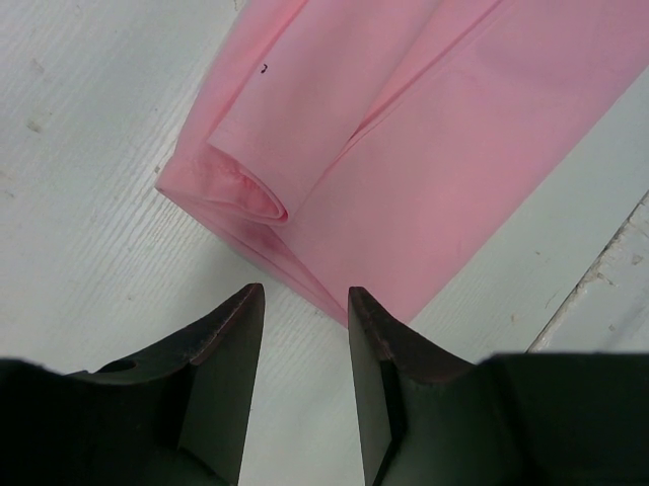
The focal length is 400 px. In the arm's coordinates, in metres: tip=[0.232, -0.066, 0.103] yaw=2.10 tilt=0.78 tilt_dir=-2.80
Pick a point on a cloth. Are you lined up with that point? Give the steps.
Cloth: pixel (363, 137)
Where the gripper would land if lowered straight down: (285, 260)
Error right in the image ≈ 0.046 m
Error up in the image ≈ 0.072 m
Image right, in the arm's axes = (cos(yaw), sin(yaw)) = (cos(2.10), sin(2.10)) = (-0.505, 0.863)
Image up, in the arm's axes = (-sin(yaw), cos(yaw)) = (-0.863, -0.505)
Move = error right * image right + error up * image up = 0.046 * (-0.505, 0.863) + 0.072 * (-0.863, -0.505) = (-0.085, 0.003) m
Target = tip + move = (0.232, -0.066) + (-0.085, 0.003) = (0.147, -0.063) m
Length of the move = sqrt((-0.085)^2 + 0.003^2) = 0.085 m
Lined up (within 0.02 m)? 0.085 >= 0.02, so no
